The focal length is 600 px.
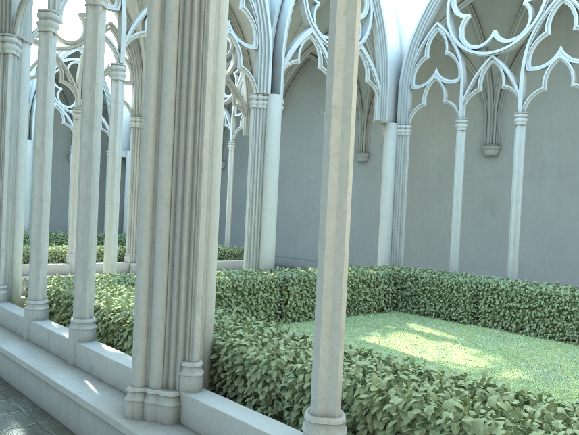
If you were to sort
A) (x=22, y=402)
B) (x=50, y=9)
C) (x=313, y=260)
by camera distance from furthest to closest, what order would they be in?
(x=313, y=260) → (x=50, y=9) → (x=22, y=402)

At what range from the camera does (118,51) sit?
901cm

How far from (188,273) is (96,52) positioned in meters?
2.67

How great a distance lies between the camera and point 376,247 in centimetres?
1932

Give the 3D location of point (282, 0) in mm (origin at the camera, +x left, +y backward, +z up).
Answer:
(140, -11269, 4055)

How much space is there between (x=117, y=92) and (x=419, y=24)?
7.19m

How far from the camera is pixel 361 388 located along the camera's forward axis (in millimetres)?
3576

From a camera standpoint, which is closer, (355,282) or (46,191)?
(46,191)

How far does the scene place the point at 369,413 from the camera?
11.7 ft

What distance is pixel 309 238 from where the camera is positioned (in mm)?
21647

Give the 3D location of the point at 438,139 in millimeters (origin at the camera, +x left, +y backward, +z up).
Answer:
(-4375, -17732, 2285)

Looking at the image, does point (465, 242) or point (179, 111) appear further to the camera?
point (465, 242)

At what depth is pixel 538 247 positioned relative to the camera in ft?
50.5

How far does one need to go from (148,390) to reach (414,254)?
1469cm

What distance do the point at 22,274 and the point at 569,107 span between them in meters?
13.4

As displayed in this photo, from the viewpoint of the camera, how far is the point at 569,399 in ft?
21.0

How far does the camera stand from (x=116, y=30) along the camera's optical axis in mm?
13962

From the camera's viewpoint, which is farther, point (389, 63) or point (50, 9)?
point (389, 63)

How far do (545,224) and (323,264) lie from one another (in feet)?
44.4

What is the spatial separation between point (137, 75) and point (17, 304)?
7.69m

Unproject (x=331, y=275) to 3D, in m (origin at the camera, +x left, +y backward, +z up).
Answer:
(-0.23, -3.29, -0.32)

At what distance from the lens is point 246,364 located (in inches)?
172

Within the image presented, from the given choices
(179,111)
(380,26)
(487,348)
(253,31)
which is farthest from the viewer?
(380,26)
